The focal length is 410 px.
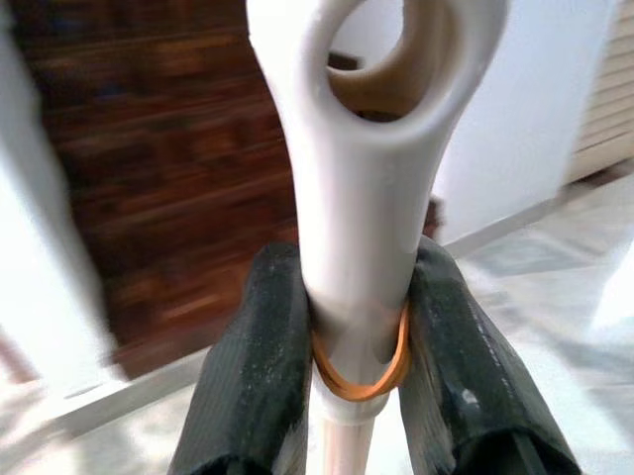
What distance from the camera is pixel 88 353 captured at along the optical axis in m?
0.840

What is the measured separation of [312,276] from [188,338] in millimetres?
919

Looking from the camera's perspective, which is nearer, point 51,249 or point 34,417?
point 51,249

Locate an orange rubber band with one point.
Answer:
(359,391)

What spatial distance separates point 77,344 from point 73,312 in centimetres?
7.4

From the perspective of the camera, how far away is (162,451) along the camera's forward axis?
2.819 feet

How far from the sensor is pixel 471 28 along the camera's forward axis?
0.073 meters

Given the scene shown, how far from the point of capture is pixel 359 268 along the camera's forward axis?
0.067 m

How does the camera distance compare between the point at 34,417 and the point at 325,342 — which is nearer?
the point at 325,342

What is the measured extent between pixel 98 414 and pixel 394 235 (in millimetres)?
1050

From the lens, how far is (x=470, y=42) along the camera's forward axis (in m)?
0.073

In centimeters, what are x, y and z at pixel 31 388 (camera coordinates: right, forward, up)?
(-72.8, 102.2, -38.3)

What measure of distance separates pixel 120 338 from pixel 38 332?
150mm

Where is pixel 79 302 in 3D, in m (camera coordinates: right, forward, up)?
(-0.476, 0.802, -0.130)

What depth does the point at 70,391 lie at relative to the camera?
0.863 meters

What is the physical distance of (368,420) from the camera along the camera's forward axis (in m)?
0.108

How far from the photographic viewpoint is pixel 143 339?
0.880m

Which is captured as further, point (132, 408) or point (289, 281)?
point (132, 408)
